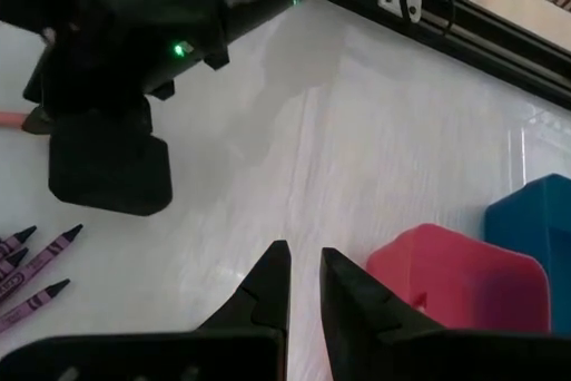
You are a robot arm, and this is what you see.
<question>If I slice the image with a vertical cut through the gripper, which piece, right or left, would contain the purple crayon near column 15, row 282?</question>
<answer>left</answer>
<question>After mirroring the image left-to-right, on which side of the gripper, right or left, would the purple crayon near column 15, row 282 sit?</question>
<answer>right</answer>
